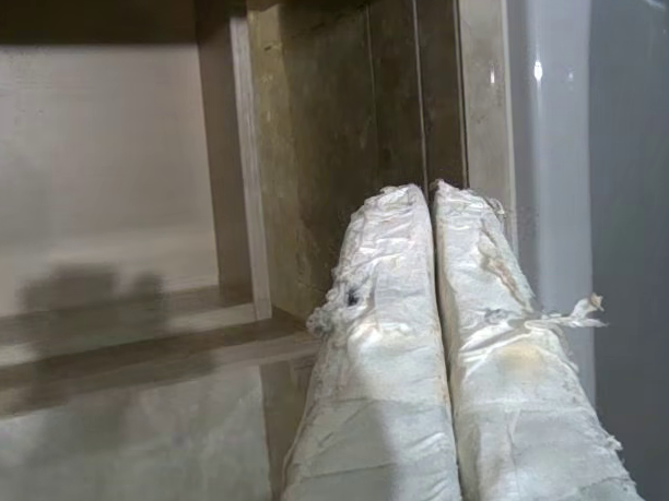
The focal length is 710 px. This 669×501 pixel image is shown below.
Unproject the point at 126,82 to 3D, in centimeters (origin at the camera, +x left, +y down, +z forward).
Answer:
(21.8, -17.7, 74.2)

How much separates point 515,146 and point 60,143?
0.454 meters

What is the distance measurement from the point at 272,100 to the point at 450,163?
15.27 inches

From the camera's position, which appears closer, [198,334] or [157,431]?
[198,334]

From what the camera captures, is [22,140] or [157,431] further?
[157,431]

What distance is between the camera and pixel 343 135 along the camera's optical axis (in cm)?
75.4

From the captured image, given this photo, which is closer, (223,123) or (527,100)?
(527,100)

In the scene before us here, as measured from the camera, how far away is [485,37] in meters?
0.561

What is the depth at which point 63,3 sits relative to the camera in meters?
0.708

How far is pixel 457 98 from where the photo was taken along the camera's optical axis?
1.849ft

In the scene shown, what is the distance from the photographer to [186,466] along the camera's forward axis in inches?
43.86

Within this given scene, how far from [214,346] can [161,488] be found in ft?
1.727

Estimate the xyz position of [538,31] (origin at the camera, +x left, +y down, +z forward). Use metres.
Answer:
(-0.164, -0.178, 0.556)

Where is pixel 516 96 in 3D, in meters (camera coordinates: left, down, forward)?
(-0.151, -0.129, 0.575)

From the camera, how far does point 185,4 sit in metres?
0.756

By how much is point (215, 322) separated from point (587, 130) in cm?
40.8

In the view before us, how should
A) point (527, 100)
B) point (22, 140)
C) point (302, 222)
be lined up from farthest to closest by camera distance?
1. point (302, 222)
2. point (22, 140)
3. point (527, 100)

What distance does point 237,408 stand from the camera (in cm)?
113.5

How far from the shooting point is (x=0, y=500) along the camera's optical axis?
0.992 meters

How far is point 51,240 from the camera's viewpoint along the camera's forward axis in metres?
0.733

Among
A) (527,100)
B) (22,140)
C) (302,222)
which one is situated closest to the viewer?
(527,100)

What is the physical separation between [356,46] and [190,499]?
782mm

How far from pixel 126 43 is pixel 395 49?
293 mm
